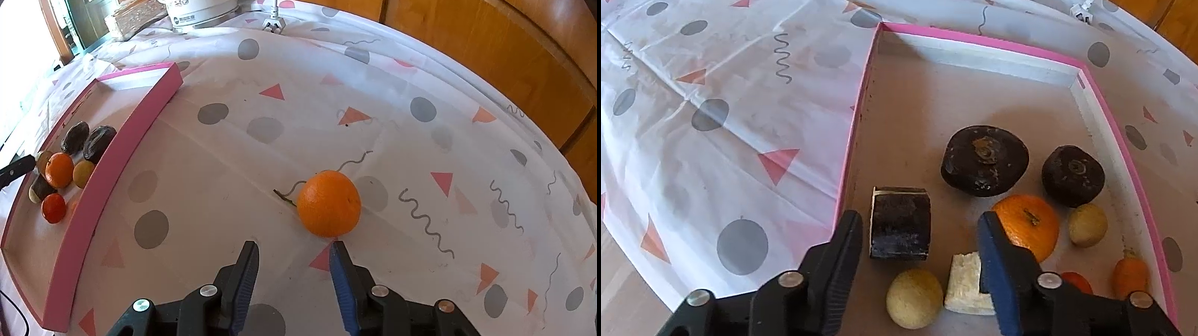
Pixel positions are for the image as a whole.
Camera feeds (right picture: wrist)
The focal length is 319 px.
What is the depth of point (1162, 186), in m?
0.22
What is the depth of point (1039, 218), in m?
0.14
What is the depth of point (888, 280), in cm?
14.4
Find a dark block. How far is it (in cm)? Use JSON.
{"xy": [901, 230], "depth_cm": 13.0}
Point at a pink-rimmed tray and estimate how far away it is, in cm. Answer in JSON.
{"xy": [1059, 106], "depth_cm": 25.2}
